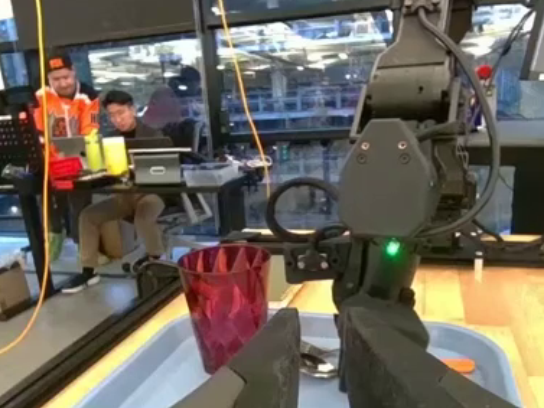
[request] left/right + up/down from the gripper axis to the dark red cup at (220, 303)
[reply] Left 6.4 cm / down 14.2 cm.
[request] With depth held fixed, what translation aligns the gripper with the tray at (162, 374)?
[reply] Left 12.4 cm / down 21.9 cm.
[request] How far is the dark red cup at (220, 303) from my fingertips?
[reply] 33.4 cm.
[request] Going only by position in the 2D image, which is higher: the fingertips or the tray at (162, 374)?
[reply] The fingertips.
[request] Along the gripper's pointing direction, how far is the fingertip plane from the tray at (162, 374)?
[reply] 29.3 cm.
